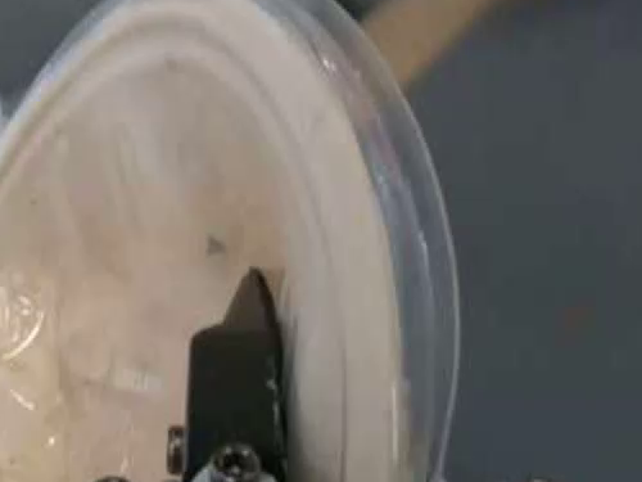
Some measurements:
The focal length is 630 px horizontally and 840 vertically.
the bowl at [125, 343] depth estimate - 17.3 centimeters
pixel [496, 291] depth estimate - 29.5 centimeters
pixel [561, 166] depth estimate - 35.0 centimeters
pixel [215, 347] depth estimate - 12.1 centimeters
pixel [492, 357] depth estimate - 26.3 centimeters
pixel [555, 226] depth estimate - 31.2 centimeters
